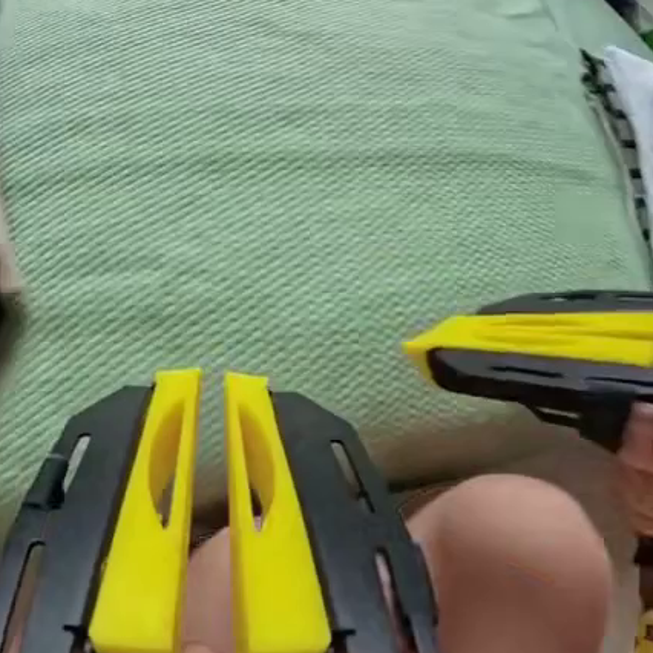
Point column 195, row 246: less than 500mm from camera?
Yes
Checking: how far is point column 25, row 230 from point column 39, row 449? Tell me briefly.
Somewhere around 171mm.
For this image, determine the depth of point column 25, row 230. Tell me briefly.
About 275mm.
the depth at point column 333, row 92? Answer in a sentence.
I'd say 401mm.
